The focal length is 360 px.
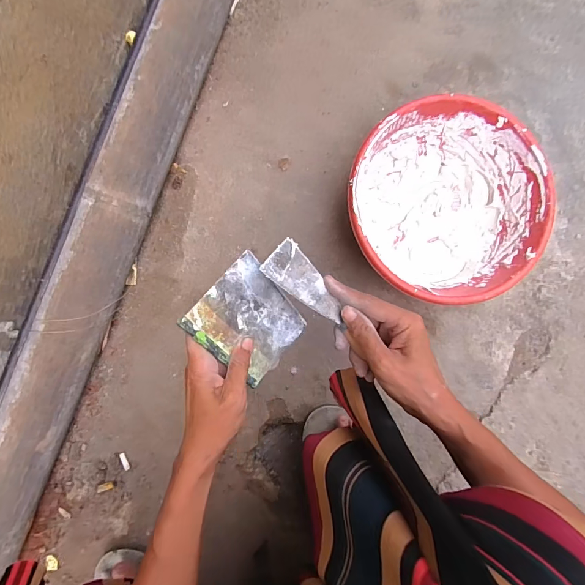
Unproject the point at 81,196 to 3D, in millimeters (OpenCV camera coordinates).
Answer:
(-262, -120, 452)

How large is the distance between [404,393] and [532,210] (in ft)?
1.161

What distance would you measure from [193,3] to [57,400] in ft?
1.747

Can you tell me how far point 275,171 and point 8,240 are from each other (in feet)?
1.120

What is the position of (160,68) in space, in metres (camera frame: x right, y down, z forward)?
(-0.166, -0.282, 0.458)

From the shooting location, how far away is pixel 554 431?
1.808ft

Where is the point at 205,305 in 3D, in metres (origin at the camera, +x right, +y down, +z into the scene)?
(-0.076, 0.012, 0.319)

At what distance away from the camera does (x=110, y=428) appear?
52.8cm

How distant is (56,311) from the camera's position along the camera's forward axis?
0.442 m

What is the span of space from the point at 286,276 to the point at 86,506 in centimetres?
48.3

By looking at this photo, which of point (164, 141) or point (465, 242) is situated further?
point (465, 242)

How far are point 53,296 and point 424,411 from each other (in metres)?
0.435

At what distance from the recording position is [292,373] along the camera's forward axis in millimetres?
541

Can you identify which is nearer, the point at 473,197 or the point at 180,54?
the point at 180,54

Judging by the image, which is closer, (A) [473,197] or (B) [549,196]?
(B) [549,196]

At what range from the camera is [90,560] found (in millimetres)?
518

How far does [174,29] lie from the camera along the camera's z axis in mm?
459

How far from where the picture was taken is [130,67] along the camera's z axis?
0.461 meters

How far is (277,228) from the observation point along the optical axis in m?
0.539

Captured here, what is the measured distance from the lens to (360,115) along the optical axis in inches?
21.68

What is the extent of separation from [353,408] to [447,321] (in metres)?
0.304
